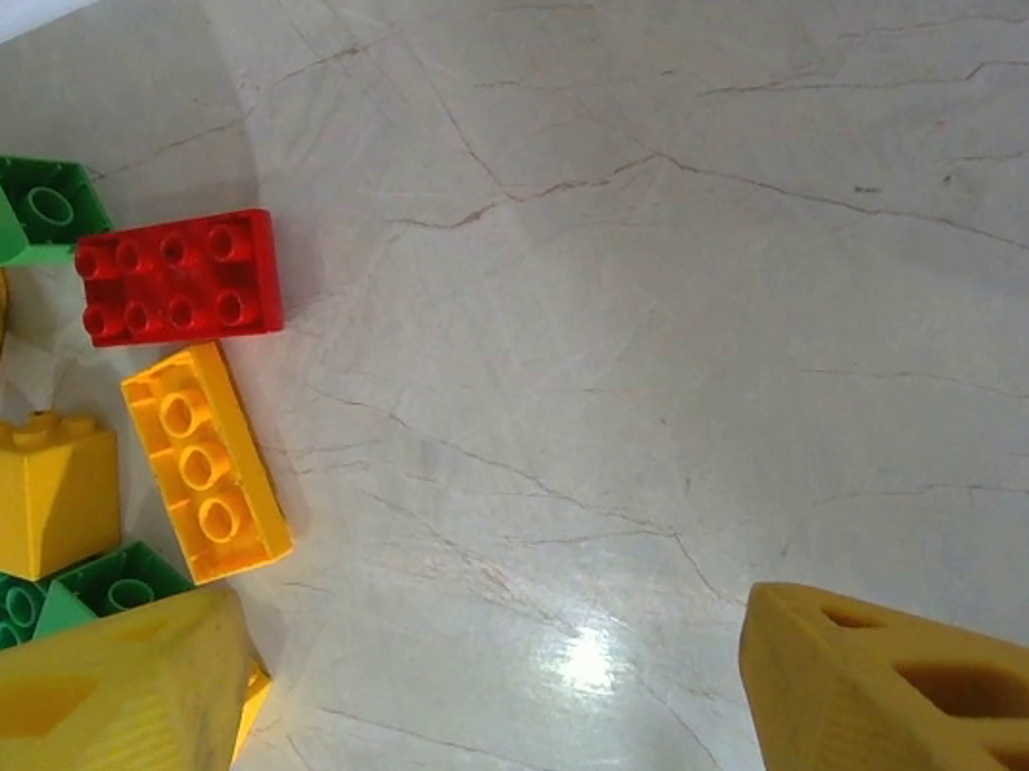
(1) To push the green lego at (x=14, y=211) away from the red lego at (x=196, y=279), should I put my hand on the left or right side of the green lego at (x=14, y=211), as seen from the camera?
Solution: Right.
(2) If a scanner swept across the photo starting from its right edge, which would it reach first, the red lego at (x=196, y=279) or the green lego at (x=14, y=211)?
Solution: The red lego.
